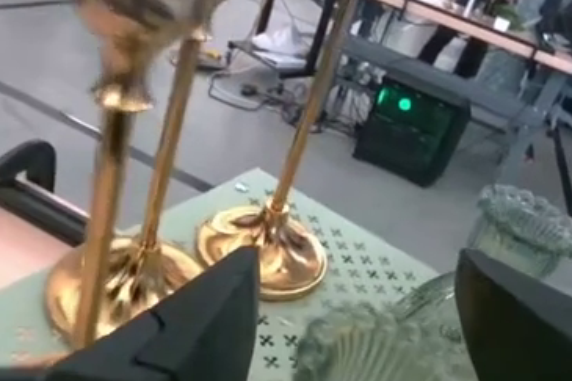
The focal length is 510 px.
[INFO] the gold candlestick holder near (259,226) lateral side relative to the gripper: Left
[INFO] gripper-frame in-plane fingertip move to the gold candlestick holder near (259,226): 3.7 cm left; 5.3 cm down
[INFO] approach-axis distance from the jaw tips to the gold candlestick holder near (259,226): 13.2 cm
